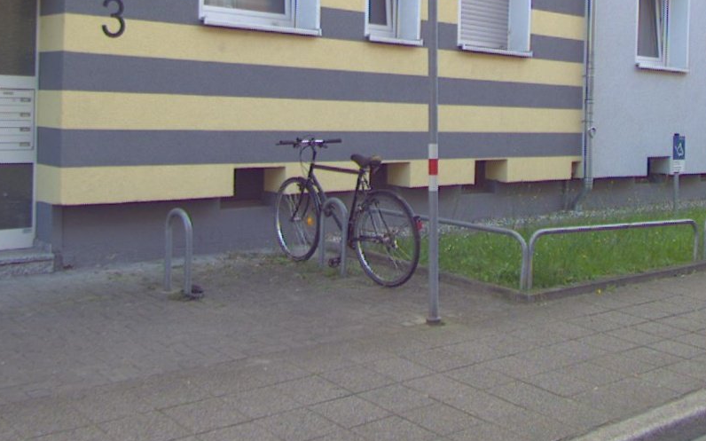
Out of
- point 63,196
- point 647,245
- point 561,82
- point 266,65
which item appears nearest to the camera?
point 63,196

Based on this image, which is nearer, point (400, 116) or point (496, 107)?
point (400, 116)

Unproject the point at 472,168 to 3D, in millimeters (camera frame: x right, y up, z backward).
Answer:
(1291, 557, -9594)

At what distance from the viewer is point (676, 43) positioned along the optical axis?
491 inches

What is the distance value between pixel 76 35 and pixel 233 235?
2213 millimetres

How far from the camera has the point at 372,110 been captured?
8520 millimetres

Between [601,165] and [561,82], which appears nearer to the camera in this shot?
[561,82]

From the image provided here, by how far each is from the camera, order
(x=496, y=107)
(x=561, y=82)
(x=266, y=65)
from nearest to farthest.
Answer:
(x=266, y=65), (x=496, y=107), (x=561, y=82)

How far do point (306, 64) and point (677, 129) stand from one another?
6.50m

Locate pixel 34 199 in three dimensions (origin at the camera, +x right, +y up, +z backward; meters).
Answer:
(-2.45, 0.16, -6.76)

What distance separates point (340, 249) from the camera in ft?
23.9

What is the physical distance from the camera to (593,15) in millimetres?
10611

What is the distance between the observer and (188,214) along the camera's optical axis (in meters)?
6.12

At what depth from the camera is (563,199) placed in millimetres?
11051

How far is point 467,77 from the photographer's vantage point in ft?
30.9

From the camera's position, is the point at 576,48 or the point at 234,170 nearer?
the point at 234,170

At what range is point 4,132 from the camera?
662 centimetres

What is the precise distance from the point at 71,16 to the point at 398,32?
375 centimetres

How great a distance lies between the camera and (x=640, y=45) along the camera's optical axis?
12723 mm

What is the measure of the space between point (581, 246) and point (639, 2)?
544 cm

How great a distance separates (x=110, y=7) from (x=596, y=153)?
6.80 m

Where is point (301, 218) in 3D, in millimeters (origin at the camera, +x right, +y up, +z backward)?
(-467, 22, -7876)

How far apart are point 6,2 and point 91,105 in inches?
39.3
